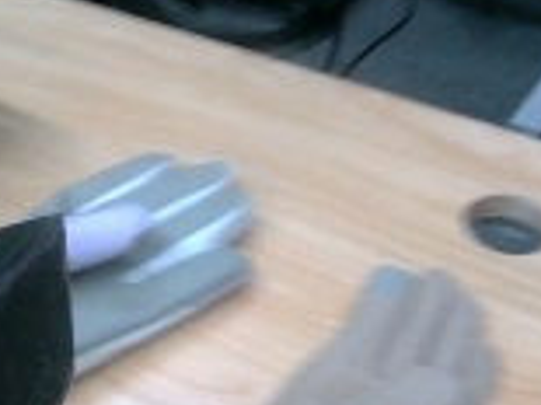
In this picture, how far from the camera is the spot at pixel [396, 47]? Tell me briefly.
The depth is 69.1 in.
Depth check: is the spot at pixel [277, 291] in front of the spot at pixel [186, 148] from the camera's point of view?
yes
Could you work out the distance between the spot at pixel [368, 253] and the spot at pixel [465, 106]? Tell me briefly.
Around 48.8 in, point to point.
